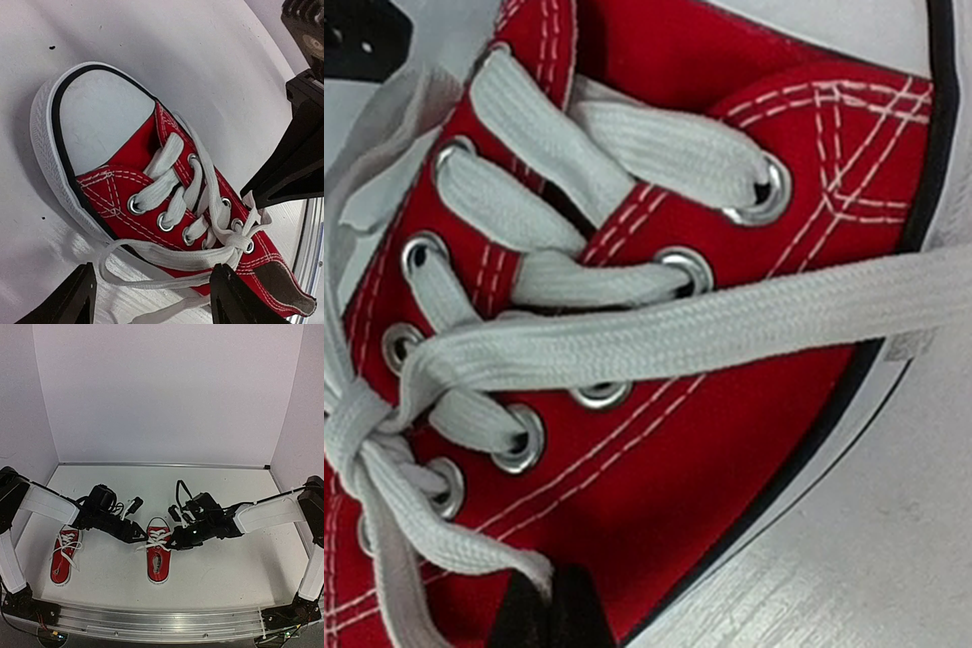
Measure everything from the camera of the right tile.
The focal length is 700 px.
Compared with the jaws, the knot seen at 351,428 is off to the left.
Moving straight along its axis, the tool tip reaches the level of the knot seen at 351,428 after 0.011 m.
